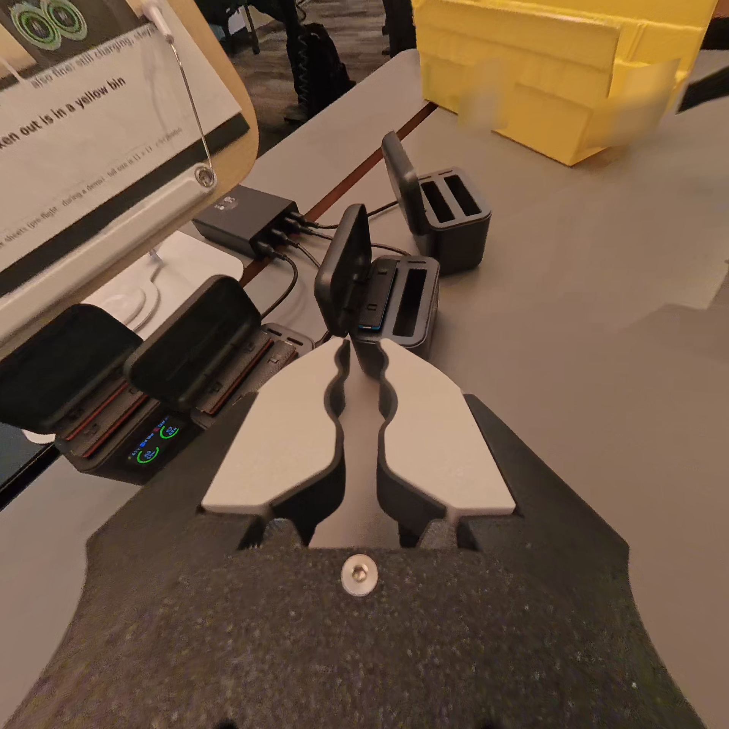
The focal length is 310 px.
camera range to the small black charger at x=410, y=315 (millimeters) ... 198
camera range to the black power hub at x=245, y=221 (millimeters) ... 310
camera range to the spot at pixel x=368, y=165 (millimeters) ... 377
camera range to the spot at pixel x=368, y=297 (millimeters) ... 192
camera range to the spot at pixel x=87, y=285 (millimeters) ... 179
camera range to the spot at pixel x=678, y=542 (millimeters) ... 150
